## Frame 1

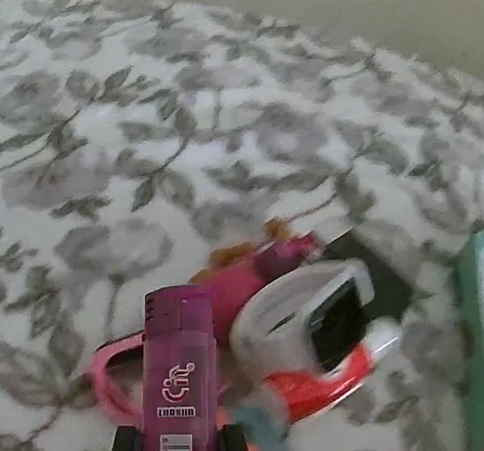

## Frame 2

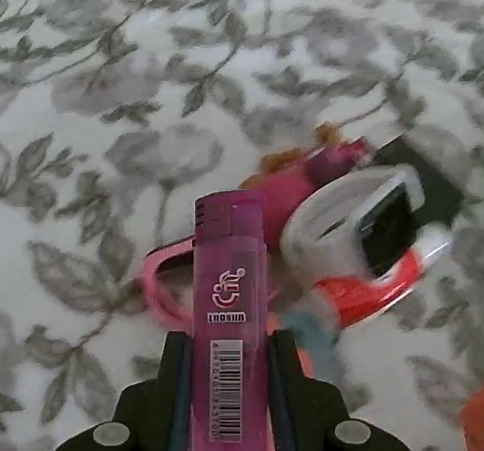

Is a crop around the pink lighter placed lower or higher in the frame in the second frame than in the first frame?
Higher

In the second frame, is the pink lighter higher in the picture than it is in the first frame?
Yes

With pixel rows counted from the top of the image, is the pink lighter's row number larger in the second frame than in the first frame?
No

